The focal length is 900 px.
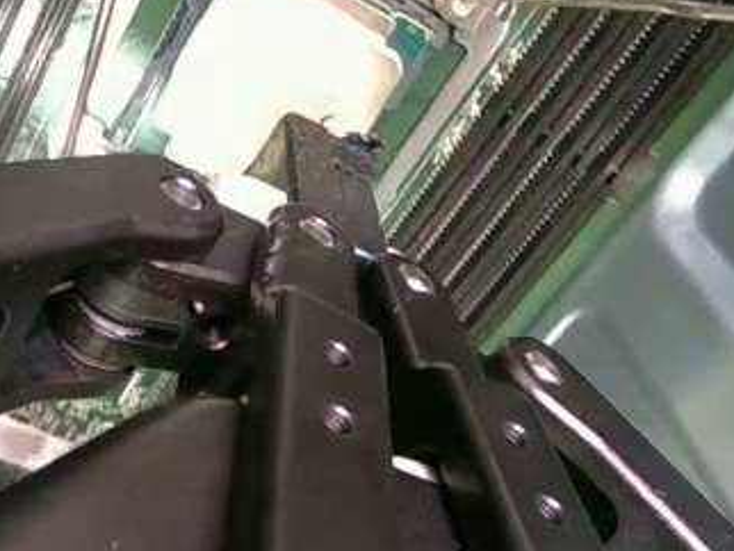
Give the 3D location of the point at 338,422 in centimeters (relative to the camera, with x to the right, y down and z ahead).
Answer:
(-0.3, 1.4, 8.6)

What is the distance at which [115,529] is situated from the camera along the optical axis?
6.7 cm

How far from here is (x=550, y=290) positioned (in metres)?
0.23

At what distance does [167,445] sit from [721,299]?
148 mm

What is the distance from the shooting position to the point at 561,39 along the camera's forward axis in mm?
196

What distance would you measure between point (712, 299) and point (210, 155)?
0.359ft

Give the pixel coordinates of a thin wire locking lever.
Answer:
(689, 12)

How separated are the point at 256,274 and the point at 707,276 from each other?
124 millimetres

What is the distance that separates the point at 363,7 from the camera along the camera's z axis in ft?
0.59

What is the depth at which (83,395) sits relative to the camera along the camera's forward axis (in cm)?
10.9

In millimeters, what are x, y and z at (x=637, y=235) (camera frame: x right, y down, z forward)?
(63, -10, 222)

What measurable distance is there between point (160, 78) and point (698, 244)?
12.3 centimetres

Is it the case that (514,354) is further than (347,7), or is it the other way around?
(347,7)

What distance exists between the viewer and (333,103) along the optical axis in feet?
0.62

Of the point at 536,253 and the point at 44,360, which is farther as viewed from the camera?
the point at 536,253

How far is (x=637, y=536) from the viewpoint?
111mm

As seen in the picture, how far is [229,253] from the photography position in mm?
115

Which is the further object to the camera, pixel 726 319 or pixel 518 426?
pixel 726 319
